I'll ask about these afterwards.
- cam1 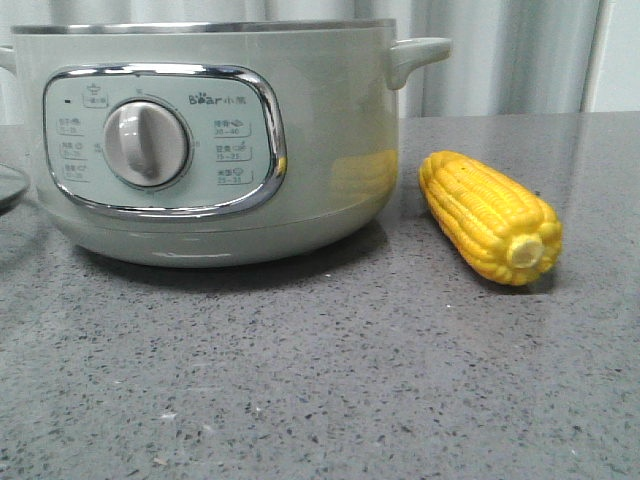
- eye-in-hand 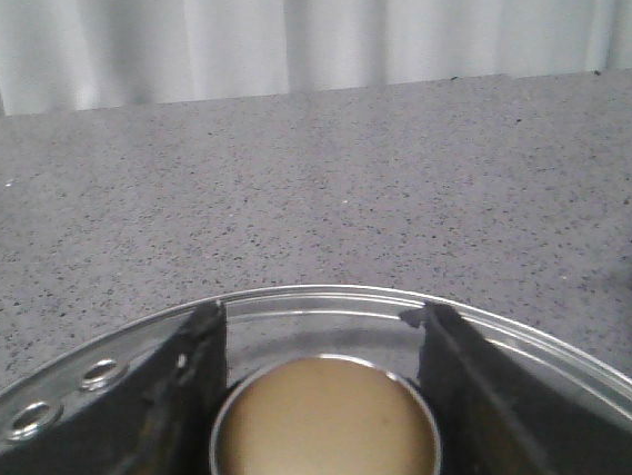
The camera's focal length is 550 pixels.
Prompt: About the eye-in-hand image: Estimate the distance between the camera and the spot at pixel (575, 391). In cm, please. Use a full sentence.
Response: The depth of the spot at pixel (575, 391) is 22.2 centimetres.

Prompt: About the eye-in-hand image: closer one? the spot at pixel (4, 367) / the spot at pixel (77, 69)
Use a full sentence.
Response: Between the spot at pixel (4, 367) and the spot at pixel (77, 69), the one closer to the camera is the spot at pixel (4, 367).

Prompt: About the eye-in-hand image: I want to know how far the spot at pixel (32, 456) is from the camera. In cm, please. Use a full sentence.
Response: The camera sees the spot at pixel (32, 456) at a depth of 6.6 centimetres.

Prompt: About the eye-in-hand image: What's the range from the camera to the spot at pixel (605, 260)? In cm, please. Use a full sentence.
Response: The depth of the spot at pixel (605, 260) is 28.2 centimetres.

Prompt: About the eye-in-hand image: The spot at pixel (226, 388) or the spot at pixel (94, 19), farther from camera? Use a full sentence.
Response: Checking the spot at pixel (226, 388) against the spot at pixel (94, 19), the farther from the camera turns out to be the spot at pixel (94, 19).

